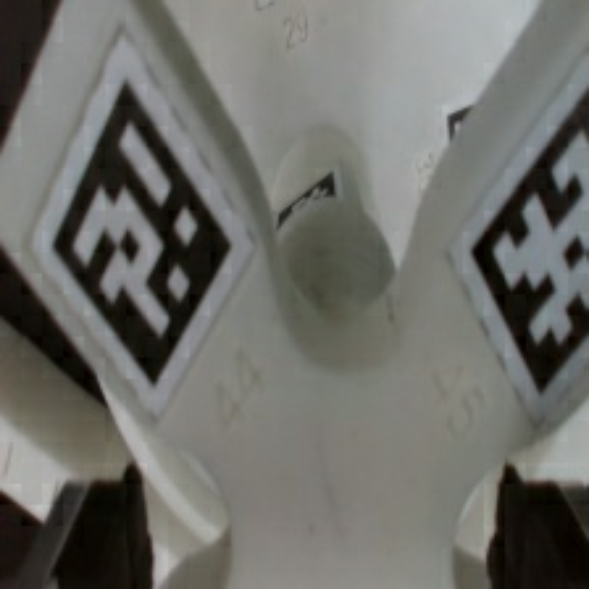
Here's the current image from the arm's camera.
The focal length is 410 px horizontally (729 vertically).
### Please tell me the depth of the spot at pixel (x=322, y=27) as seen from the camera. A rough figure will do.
16 centimeters.

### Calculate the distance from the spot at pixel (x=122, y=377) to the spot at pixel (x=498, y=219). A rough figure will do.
6 centimeters.

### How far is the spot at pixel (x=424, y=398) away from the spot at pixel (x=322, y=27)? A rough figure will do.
11 centimeters.

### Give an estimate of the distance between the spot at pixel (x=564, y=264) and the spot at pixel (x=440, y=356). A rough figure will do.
2 centimeters.

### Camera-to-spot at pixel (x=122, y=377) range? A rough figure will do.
7 centimeters.

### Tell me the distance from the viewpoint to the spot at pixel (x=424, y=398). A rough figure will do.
7 centimeters.

